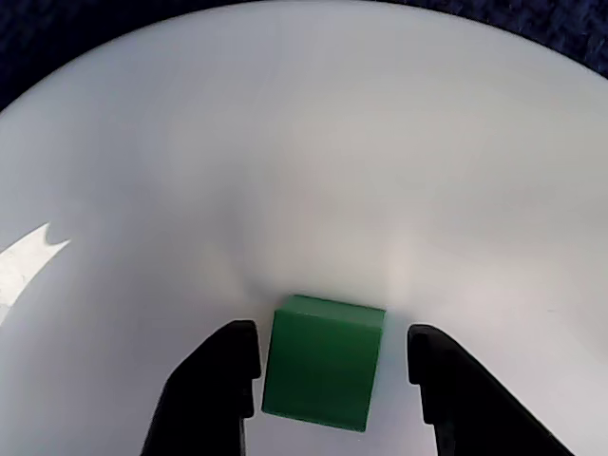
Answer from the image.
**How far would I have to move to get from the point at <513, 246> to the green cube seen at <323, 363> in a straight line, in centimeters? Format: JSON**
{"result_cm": 4.6}

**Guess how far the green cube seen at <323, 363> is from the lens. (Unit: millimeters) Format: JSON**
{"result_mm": 92}

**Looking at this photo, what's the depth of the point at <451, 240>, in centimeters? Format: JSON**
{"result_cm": 10.6}

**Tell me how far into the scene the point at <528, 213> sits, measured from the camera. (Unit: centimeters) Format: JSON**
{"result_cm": 10.5}

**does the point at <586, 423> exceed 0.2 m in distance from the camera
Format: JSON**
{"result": false}

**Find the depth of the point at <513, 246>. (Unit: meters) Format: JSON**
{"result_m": 0.105}

